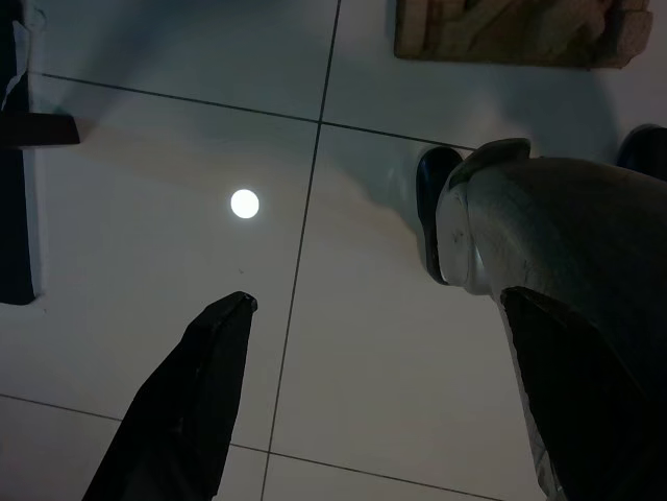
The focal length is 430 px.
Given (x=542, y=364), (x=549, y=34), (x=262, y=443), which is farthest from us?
(x=262, y=443)

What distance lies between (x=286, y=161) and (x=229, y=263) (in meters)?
0.174

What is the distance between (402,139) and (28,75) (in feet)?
1.668

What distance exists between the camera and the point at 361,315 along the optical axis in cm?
63.6

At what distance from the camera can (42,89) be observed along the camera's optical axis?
0.569m

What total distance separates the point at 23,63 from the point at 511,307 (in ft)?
2.289

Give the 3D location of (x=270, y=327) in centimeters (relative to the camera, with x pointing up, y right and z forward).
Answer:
(-11.9, -10.3, 65.3)

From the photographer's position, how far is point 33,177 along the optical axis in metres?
0.609

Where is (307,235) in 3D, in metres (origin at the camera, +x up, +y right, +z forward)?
(0.021, -0.042, 0.608)

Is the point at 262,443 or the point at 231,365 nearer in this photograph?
the point at 231,365

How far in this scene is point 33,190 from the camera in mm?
614

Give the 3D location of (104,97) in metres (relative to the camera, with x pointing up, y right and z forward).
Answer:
(0.206, -0.316, 0.571)

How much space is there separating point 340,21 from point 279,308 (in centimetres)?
40.2

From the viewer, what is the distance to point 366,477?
728 millimetres

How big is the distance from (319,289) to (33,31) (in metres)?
0.511

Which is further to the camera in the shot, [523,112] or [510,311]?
[523,112]

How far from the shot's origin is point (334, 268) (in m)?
0.618

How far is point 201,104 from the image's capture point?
0.568 m

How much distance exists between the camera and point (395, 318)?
2.080 feet

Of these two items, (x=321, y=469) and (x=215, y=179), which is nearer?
(x=215, y=179)

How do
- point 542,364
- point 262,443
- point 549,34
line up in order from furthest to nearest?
point 262,443 > point 549,34 > point 542,364

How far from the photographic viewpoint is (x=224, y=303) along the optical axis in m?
0.096

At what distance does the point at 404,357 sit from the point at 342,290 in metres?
0.145
